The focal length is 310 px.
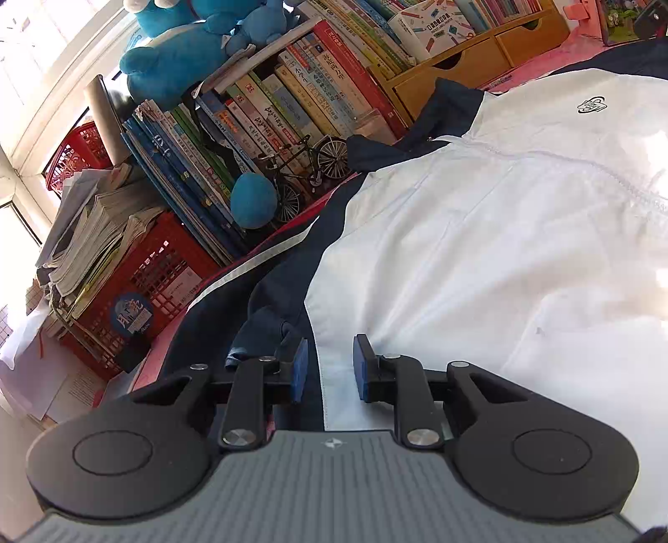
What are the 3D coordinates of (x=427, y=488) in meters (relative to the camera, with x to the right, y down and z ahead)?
(0.017, 0.040, 0.045)

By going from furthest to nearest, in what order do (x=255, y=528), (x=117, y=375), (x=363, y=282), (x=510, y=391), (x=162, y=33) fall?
(x=117, y=375), (x=162, y=33), (x=363, y=282), (x=510, y=391), (x=255, y=528)

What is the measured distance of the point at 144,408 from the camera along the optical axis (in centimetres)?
6.3

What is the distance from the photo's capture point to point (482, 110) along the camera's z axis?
281mm

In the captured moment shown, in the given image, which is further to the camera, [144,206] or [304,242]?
[144,206]

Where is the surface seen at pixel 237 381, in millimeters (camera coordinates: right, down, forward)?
(-28, 32, 83)

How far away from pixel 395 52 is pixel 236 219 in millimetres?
394

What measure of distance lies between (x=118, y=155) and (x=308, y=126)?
299 millimetres

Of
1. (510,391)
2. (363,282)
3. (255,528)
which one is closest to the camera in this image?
(255,528)

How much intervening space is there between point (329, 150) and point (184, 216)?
237 millimetres

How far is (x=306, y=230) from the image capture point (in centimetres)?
31.9

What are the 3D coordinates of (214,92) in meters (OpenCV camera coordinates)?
(-0.176, -0.266, 0.389)

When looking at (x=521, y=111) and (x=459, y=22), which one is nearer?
(x=521, y=111)

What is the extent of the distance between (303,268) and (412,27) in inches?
16.73

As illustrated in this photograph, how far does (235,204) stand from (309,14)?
351 millimetres

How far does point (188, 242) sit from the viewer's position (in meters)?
0.420

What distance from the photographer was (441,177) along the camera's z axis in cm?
23.0

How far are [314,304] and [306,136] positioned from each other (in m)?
0.325

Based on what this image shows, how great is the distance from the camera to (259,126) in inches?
16.91

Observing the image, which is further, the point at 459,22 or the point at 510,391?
the point at 459,22

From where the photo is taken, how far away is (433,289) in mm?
158

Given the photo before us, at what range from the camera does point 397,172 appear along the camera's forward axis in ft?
0.951

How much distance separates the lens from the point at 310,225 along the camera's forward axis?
1.061 ft
